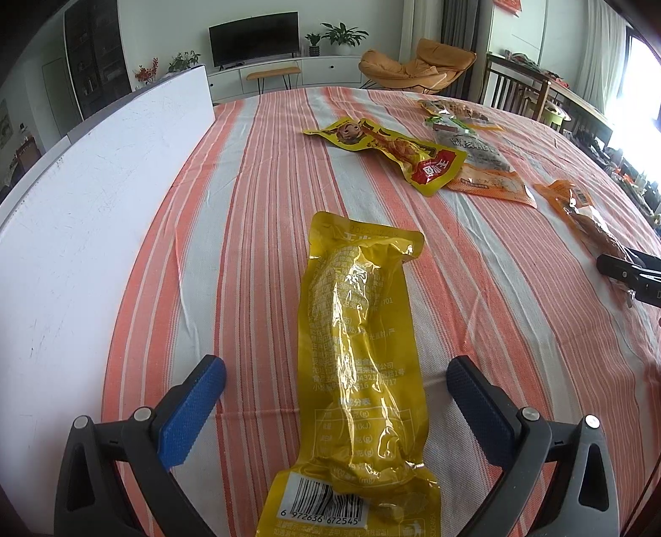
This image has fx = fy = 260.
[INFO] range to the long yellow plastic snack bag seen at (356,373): 87 mm
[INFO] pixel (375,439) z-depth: 68 mm
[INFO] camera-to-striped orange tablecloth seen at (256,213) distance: 174 mm
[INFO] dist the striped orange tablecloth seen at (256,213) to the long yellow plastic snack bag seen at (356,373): 131 mm
